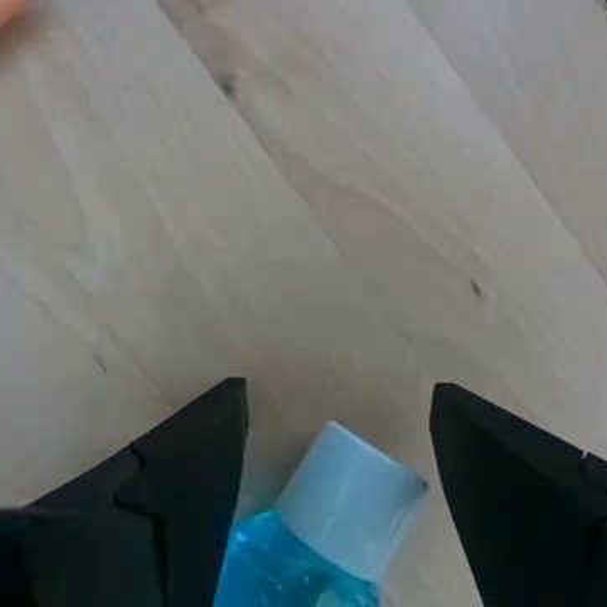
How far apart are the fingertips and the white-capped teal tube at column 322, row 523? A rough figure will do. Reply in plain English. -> 2 cm in a straight line.
